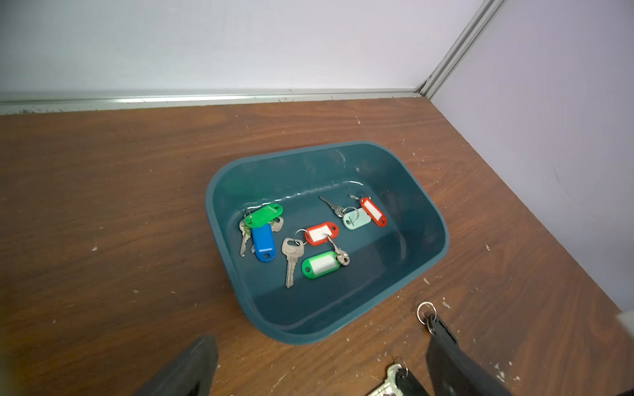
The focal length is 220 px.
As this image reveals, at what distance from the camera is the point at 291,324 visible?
0.718 ft

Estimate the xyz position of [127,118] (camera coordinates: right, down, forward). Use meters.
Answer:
(-0.237, -0.111, 0.278)

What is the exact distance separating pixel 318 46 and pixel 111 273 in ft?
1.376

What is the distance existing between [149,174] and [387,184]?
29.8 cm

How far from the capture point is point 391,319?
0.844 ft

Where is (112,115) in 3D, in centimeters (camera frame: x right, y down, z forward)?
(-25.1, -11.3, 27.3)

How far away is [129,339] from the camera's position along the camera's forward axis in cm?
17.6

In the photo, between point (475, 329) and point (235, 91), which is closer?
point (475, 329)

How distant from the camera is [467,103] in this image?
573 mm

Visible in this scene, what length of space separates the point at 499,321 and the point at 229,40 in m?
0.535

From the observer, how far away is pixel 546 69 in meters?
0.455

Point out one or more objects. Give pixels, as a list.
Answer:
- dark teal storage box [308,330]

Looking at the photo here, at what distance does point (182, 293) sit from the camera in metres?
0.203

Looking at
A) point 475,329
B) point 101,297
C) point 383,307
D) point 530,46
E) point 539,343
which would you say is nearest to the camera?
point 101,297

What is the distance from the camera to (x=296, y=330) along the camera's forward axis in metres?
0.215

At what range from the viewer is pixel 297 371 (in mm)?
202

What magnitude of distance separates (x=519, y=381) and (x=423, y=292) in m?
0.152

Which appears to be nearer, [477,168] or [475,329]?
[475,329]
